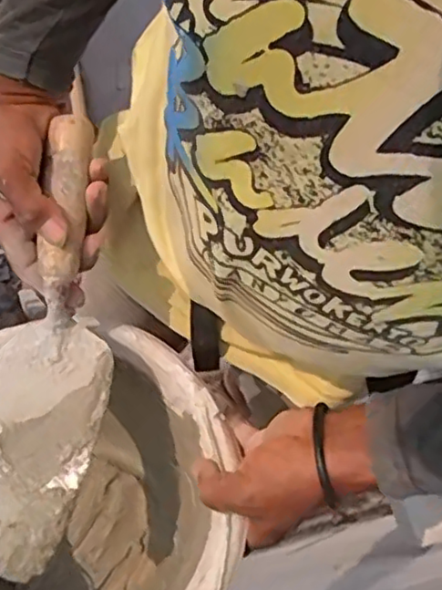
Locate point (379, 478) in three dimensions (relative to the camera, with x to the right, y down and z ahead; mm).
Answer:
(91, 107, 395)

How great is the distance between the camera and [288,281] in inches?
12.65

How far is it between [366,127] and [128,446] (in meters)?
0.466

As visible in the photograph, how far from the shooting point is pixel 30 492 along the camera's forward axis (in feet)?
1.365

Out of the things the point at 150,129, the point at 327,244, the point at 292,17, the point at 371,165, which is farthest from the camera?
the point at 150,129

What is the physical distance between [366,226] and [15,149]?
251mm

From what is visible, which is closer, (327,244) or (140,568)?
(327,244)

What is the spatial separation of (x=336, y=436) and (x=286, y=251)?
160 mm

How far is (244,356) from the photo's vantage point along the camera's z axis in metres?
0.550

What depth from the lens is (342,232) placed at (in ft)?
0.878

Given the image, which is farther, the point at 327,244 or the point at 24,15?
the point at 24,15

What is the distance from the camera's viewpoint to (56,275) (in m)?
0.421

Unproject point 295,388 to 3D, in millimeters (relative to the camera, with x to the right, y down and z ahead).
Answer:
(61, 77, 551)

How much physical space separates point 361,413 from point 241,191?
19.9 cm

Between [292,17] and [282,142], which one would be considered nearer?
[292,17]

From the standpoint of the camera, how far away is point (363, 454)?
0.395 meters

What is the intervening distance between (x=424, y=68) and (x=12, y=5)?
32.0 cm

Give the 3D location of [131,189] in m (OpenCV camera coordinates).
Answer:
(-0.071, -0.083, 0.489)

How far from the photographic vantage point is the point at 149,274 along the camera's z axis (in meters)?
0.530

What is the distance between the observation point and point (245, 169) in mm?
273

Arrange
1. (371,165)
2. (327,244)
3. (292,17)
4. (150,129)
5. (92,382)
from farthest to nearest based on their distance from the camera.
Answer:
(92,382) → (150,129) → (327,244) → (371,165) → (292,17)

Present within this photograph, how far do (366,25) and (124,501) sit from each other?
50.9 cm

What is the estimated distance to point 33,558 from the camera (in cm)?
39.5
